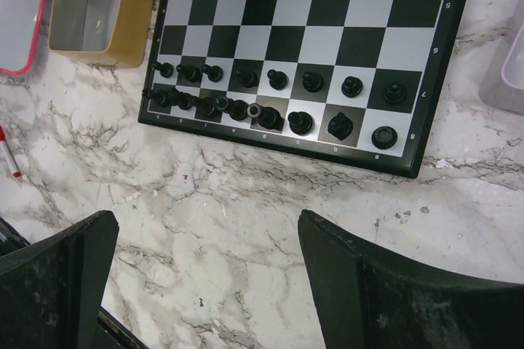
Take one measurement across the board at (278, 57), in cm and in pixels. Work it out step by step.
Actual size ~ 28.0 cm
Edge pixels: (154, 33), (440, 89)
Size in the image = sqrt((440 - 154)**2 + (89 - 33)**2) = 291 px
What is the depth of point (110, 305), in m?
0.409
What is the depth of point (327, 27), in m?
0.263
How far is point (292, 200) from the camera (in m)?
0.294
